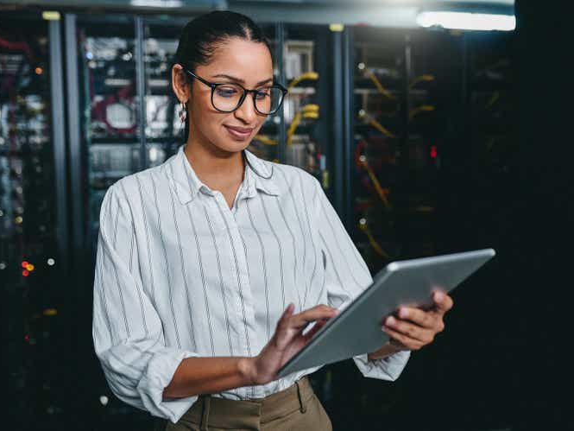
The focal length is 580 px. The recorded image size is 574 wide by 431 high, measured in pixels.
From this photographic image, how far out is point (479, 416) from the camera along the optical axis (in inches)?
105

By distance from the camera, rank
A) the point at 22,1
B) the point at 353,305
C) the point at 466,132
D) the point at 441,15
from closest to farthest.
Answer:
the point at 353,305, the point at 466,132, the point at 22,1, the point at 441,15

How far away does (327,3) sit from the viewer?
16.5 ft

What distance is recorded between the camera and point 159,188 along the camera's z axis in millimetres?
960

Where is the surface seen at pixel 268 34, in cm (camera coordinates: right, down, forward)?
(-8, -82, 261)

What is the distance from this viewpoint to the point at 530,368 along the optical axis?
1128mm

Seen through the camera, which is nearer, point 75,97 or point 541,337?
point 541,337

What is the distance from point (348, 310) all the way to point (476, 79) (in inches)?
98.1

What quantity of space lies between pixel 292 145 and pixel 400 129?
533 millimetres

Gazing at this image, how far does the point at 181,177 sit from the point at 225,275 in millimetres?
188

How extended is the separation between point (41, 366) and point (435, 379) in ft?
5.77

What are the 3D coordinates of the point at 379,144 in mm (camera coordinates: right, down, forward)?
(447, -343, 2795)

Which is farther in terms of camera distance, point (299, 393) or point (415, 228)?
point (415, 228)

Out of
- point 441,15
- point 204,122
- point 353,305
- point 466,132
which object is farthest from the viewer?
point 441,15

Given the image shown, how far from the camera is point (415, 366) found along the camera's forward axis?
8.89 feet

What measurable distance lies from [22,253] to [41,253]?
0.08m

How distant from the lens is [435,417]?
2.66 metres

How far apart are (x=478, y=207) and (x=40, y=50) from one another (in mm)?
2083

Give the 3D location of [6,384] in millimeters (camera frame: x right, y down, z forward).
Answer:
(-1139, 687, 2319)

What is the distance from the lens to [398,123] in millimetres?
2767

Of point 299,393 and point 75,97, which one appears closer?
point 299,393

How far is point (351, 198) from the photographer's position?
264cm

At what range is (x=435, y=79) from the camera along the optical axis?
2.81m
